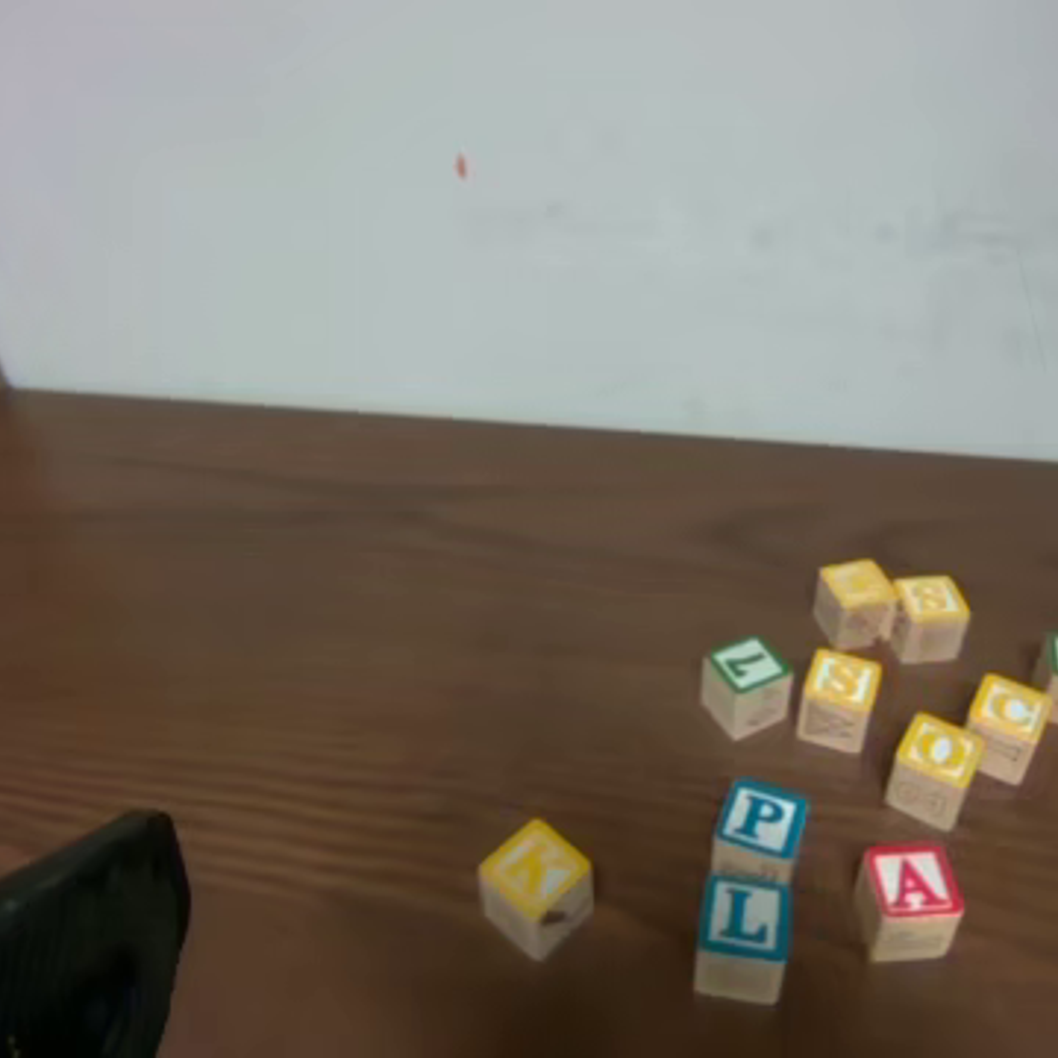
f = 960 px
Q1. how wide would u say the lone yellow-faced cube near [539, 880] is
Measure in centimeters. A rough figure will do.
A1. 4 cm, roughly.

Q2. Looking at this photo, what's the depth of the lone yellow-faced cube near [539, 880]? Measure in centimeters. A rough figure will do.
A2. 34 cm, roughly.

